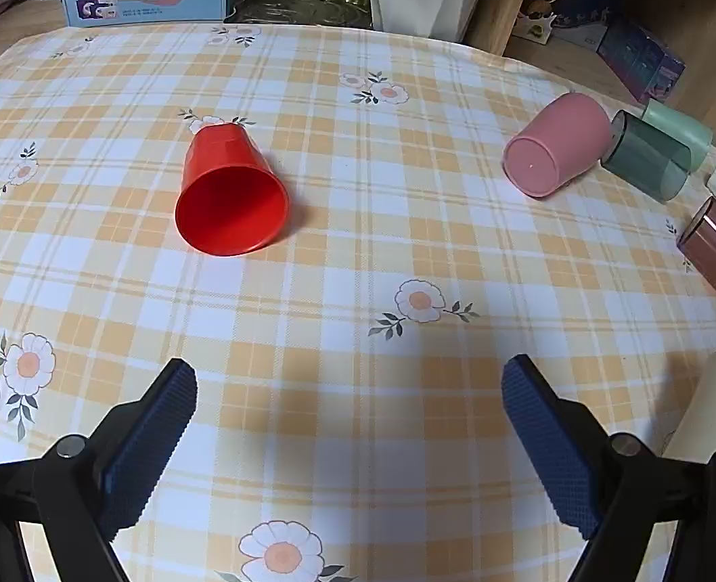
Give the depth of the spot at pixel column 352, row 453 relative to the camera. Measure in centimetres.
20.2 centimetres
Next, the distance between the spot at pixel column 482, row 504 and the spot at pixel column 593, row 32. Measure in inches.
34.4 inches
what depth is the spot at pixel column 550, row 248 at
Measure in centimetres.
29.9 centimetres
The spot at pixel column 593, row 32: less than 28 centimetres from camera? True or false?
False
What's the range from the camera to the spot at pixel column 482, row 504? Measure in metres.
0.196 metres
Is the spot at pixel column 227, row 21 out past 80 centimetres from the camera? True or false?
False
